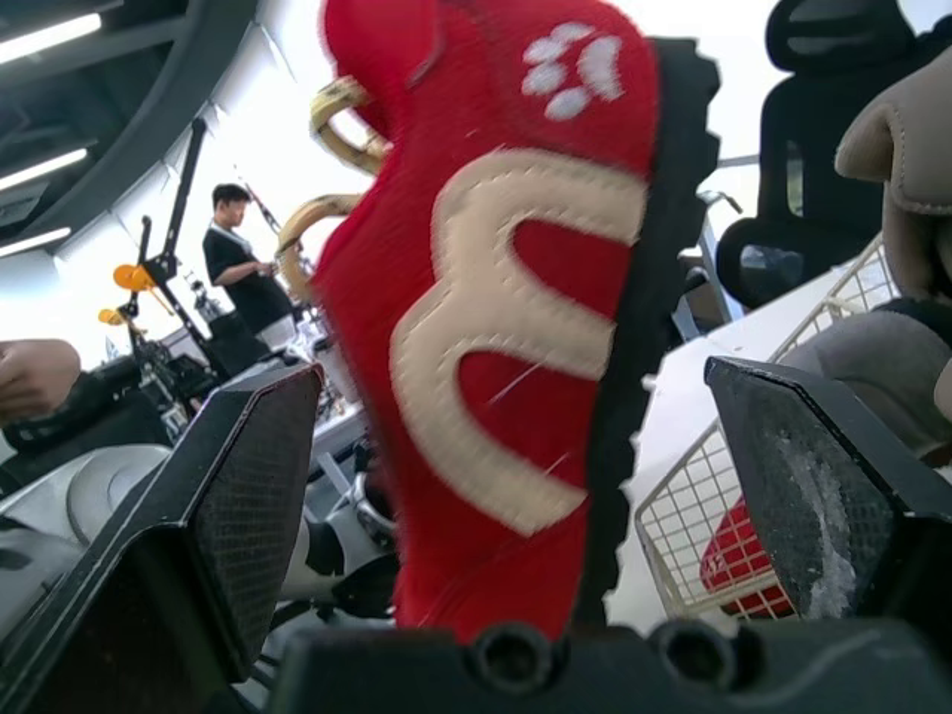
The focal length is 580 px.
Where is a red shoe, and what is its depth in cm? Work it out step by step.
Position in the image: (497, 286)
Opposite edges: (328, 311), (664, 325)
Size in the image = sqrt((664 - 328)^2 + (325 - 311)^2) = 336 px
True size: about 6.4 cm
Depth = focal length * true size / size in the image = 580 * 6.4 / 336 = 11.0 cm
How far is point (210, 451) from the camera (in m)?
0.07
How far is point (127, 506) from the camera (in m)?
0.06
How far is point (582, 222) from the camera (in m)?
0.11
